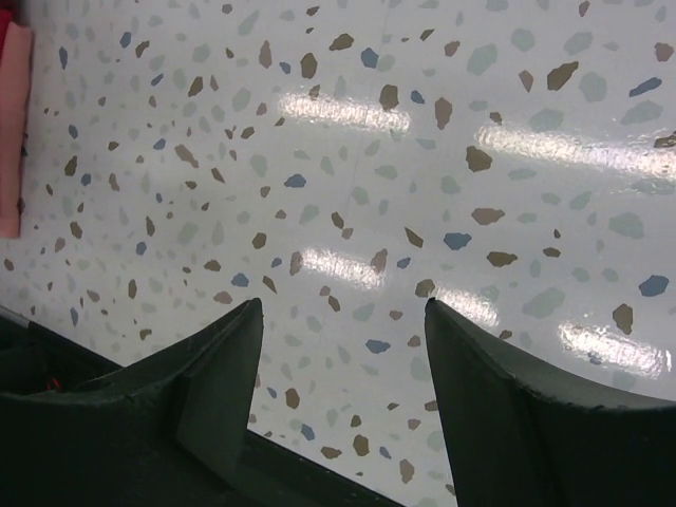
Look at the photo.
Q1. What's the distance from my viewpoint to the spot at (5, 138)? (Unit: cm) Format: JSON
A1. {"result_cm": 44.0}

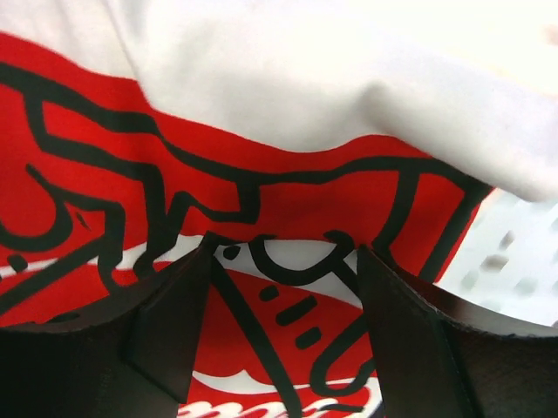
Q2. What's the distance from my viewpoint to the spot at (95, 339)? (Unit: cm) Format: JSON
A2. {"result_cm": 6.0}

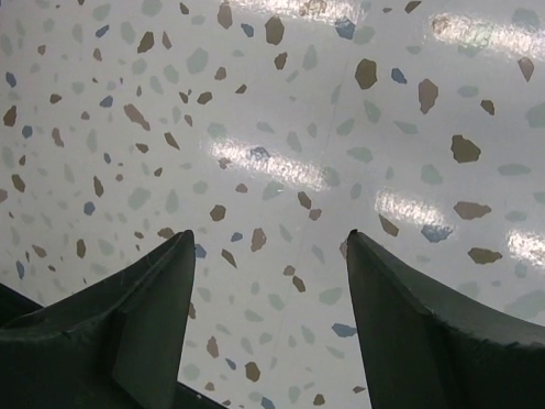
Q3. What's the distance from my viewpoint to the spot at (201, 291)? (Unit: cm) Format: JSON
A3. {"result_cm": 37.5}

